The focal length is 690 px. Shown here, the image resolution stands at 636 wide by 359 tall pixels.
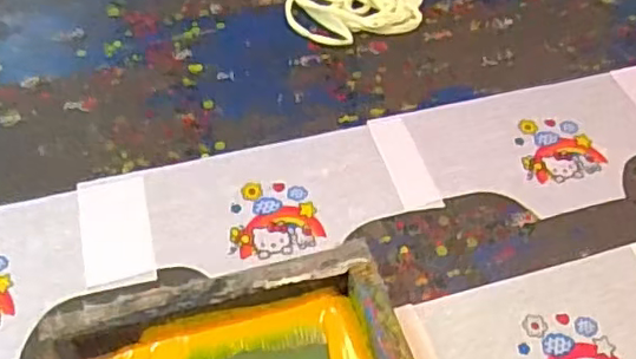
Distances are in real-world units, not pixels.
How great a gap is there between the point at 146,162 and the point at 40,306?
0.16m

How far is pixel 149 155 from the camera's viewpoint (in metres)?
0.65

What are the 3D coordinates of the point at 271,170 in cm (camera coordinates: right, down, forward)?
(-4.2, -0.8, 63.2)

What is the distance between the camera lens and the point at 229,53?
73.3 cm

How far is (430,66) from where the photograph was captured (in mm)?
718

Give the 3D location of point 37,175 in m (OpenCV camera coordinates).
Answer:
(-0.252, -0.004, 0.630)

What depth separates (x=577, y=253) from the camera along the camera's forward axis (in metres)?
0.58

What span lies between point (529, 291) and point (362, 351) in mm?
148

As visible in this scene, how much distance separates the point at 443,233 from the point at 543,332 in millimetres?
116

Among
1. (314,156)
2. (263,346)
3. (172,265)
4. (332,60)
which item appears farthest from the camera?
(332,60)

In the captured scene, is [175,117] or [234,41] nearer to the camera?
[175,117]

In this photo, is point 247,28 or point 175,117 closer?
point 175,117

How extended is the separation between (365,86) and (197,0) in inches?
9.17

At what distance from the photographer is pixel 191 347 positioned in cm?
51.8

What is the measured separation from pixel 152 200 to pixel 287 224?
12.1cm

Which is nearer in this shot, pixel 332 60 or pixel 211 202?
pixel 211 202

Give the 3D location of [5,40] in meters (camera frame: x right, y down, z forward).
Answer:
(-0.330, -0.147, 0.738)

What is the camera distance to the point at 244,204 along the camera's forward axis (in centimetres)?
61.2

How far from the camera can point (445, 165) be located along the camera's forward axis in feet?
2.10

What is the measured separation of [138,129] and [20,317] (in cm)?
20.2

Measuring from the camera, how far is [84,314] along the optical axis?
1.633 feet

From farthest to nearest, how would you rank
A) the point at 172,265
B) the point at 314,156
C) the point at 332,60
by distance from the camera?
1. the point at 332,60
2. the point at 314,156
3. the point at 172,265

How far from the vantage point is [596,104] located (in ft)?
2.26
